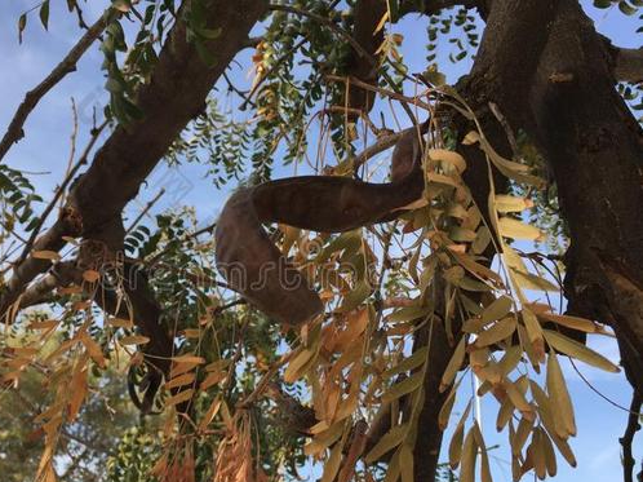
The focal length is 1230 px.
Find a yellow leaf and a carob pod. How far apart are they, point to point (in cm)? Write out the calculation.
Yellow leaf: at (561, 394), depth ≈ 54.7 cm
Carob pod: at (305, 213), depth ≈ 60.7 cm
Gap across the image ≈ 13.9 cm
Depth gap = 60.7 - 54.7 = 6.0 cm
Straight-line distance = sqrt(gap across the image^2 + depth gap^2) = sqrt(13.9^2 + 6.0^2) = 15.1 cm
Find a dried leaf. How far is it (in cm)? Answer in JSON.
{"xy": [579, 350], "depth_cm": 55.8}
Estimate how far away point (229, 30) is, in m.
0.833
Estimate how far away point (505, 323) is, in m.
0.576
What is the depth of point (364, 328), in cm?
65.4
